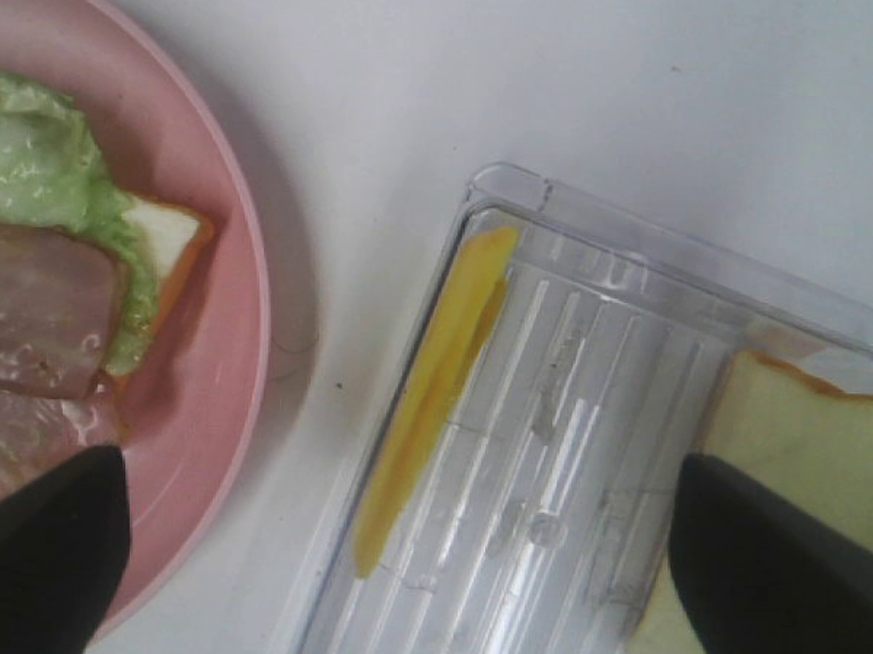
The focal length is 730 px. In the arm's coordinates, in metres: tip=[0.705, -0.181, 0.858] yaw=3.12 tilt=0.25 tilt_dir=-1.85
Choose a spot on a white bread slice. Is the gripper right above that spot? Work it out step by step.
White bread slice: pixel (800, 434)
Where the gripper would land: (387, 417)
Gap right in the picture ≈ 0.113 m
Gap up in the picture ≈ -0.009 m
Picture right, in the arm's axes = (cos(yaw), sin(yaw)) = (cos(3.12), sin(3.12)) = (-1.000, 0.022)
Picture up, in the arm's axes = (-sin(yaw), cos(yaw)) = (-0.022, -1.000)
Move = gap right * picture right + gap up * picture up = 0.113 * (-1.000, 0.022) + (-0.009) * (-0.022, -1.000) = (-0.113, 0.011) m
New position = tip + move = (0.705, -0.181) + (-0.113, 0.011) = (0.592, -0.170) m
Length of the move = sqrt((-0.113)^2 + 0.011^2) = 0.114 m
Lined up (within 0.02 m)? 0.114 >= 0.02, so no
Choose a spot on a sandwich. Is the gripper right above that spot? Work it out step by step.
Sandwich: pixel (64, 267)
Where the gripper would land: (387, 417)
Gap right in the picture ≈ -0.083 m
Gap up in the picture ≈ 0.034 m
Picture right, in the arm's axes = (cos(yaw), sin(yaw)) = (cos(3.12), sin(3.12)) = (-1.000, 0.022)
Picture up, in the arm's axes = (-sin(yaw), cos(yaw)) = (-0.022, -1.000)
Move = gap right * picture right + gap up * picture up = -0.083 * (-1.000, 0.022) + 0.034 * (-0.022, -1.000) = (0.082, -0.036) m
New position = tip + move = (0.705, -0.181) + (0.082, -0.036) = (0.787, -0.217) m
Length of the move = sqrt(0.082^2 + (-0.036)^2) = 0.090 m
Lined up (within 0.02 m)? 0.090 >= 0.02, so no
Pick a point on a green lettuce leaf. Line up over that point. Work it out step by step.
Green lettuce leaf: pixel (22, 162)
Where the gripper would land: (387, 417)
Gap right in the picture ≈ -0.095 m
Gap up in the picture ≈ 0.061 m
Picture right, in the arm's axes = (cos(yaw), sin(yaw)) = (cos(3.12), sin(3.12)) = (-1.000, 0.022)
Picture up, in the arm's axes = (-sin(yaw), cos(yaw)) = (-0.022, -1.000)
Move = gap right * picture right + gap up * picture up = -0.095 * (-1.000, 0.022) + 0.061 * (-0.022, -1.000) = (0.094, -0.063) m
New position = tip + move = (0.705, -0.181) + (0.094, -0.063) = (0.799, -0.244) m
Length of the move = sqrt(0.094^2 + (-0.063)^2) = 0.113 m
Lined up before moving (within 0.02 m)? 0.113 >= 0.02, so no
